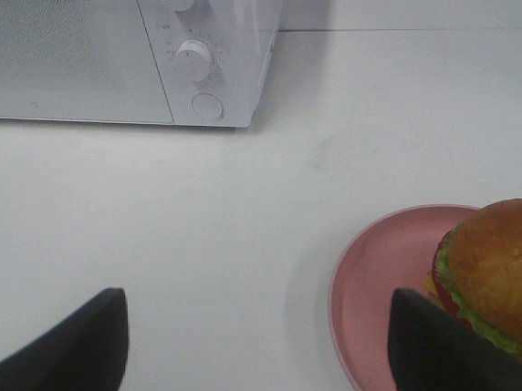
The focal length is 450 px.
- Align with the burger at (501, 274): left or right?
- right
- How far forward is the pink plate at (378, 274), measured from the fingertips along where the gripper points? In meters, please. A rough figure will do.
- approximately 0.24 m
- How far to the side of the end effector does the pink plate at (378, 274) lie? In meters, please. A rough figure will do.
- 0.11 m to the right
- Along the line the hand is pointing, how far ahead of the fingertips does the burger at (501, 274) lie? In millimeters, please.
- approximately 150 mm
